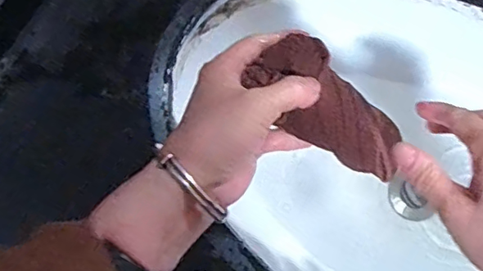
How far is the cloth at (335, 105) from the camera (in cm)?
35.6
